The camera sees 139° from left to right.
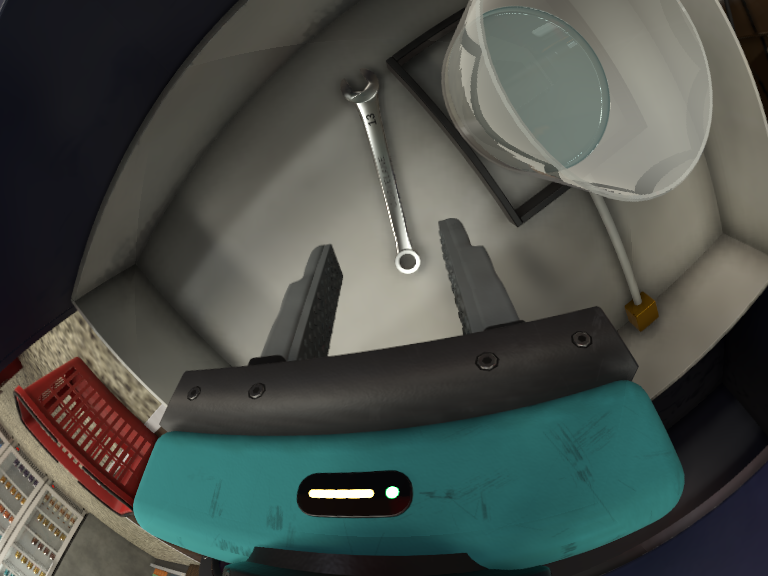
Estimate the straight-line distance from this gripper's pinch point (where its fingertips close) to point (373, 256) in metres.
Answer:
0.121

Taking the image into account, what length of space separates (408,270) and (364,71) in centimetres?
16.7

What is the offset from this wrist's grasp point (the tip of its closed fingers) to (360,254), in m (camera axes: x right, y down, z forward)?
(-0.022, -0.010, 0.121)

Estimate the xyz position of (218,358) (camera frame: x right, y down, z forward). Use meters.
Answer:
(-0.192, 0.082, 0.328)

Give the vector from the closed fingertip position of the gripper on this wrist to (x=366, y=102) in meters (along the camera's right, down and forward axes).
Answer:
(-0.015, -0.123, 0.063)

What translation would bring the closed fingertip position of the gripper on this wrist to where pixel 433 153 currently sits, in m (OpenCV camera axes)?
(0.037, -0.088, 0.081)

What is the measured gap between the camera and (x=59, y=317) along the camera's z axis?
194 millimetres

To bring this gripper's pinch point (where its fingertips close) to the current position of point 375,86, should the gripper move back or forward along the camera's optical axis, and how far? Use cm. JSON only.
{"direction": "forward", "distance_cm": 5.6}

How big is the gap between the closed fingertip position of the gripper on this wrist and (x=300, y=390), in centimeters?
9.9

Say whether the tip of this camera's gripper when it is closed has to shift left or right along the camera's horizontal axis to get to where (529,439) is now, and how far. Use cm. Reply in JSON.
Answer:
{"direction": "right", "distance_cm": 2.1}

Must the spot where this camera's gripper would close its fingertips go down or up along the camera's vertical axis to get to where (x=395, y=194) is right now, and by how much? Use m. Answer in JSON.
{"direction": "up", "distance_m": 0.055}

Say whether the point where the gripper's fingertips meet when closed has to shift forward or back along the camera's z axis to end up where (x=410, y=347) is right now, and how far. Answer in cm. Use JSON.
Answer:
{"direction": "back", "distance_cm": 8.5}

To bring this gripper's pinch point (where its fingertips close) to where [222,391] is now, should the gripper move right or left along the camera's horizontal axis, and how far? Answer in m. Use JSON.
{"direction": "left", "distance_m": 0.041}

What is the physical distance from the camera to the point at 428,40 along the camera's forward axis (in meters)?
0.180

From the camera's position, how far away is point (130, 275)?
0.277 m

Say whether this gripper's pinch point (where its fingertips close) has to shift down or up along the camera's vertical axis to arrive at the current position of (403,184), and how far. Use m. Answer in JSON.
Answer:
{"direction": "up", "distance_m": 0.064}

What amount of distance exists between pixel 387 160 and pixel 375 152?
0.011m

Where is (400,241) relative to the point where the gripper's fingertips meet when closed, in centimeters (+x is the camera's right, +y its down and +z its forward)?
(1.1, -2.0, 10.7)

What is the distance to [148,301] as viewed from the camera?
28.3 cm
